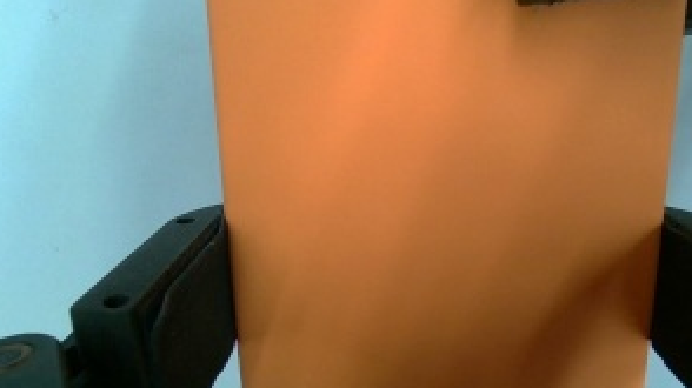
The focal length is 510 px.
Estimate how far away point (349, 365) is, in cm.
8.6
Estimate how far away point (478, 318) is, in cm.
8.5
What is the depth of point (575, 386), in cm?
9.0
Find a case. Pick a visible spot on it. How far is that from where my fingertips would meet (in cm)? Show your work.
Where the fingertips would meet: pixel (452, 244), depth: about 11.2 cm
Case: pixel (438, 189), depth: about 7.9 cm
Ahead = object depth - fingertip depth = 7.9 - 11.2 = -3.3 cm
Right of the fingertips: about -0.5 cm
Down from the fingertips: about -0.9 cm
Straight-line distance = sqrt(ahead^2 + right^2 + down^2) = sqrt((-3.3)^2 + (-0.5)^2 + (-0.9)^2) = 3.5 cm
